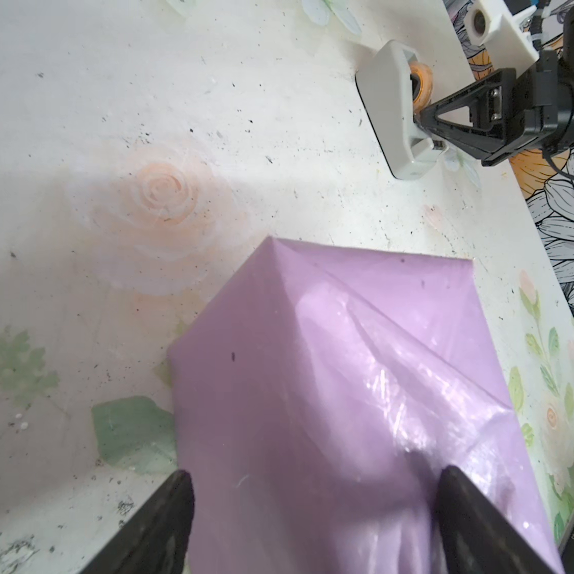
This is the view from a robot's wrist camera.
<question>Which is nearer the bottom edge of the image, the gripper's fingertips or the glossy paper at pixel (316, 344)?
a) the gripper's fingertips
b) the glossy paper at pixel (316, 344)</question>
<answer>a) the gripper's fingertips</answer>
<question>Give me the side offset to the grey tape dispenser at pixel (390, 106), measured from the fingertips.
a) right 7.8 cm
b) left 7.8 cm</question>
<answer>a) right 7.8 cm</answer>
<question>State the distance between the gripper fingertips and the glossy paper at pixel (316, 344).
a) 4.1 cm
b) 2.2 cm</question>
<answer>a) 4.1 cm</answer>
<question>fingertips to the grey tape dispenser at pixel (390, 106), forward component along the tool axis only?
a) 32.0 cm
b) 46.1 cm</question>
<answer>a) 32.0 cm</answer>
